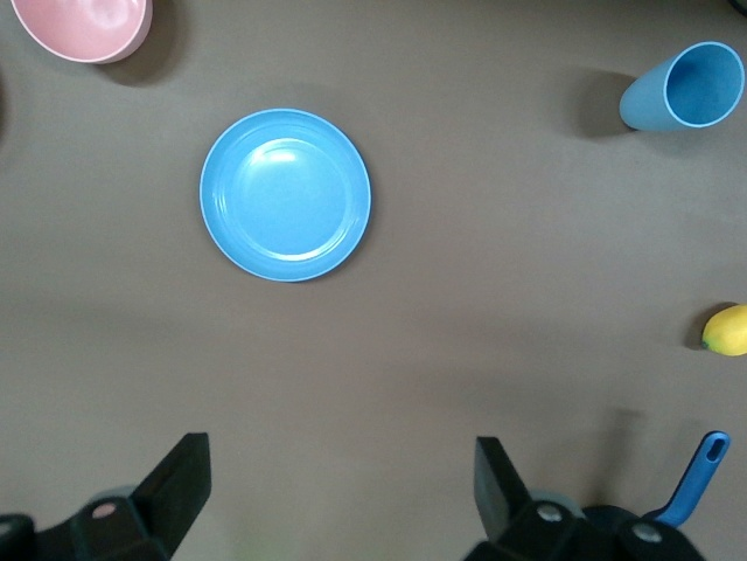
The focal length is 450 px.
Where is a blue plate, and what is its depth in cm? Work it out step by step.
Pixel: (286, 194)
Opposite edges: (199, 195), (371, 195)
Apparent span = 371 - 199 = 172 px
Actual span ≈ 20.3 cm
Distance = focal length × actual span / apparent span = 450 × 20.3 / 172 = 53.1 cm
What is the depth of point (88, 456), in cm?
61.0
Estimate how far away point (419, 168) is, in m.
0.54
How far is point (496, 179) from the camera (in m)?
0.55
